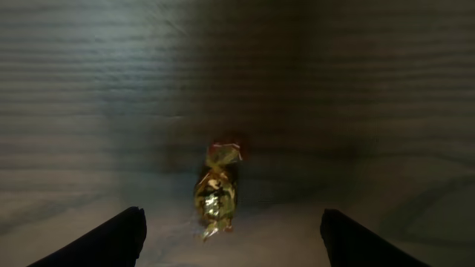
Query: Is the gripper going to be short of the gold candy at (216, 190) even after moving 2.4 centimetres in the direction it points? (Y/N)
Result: N
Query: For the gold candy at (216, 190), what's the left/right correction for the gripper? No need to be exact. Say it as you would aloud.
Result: left one centimetre
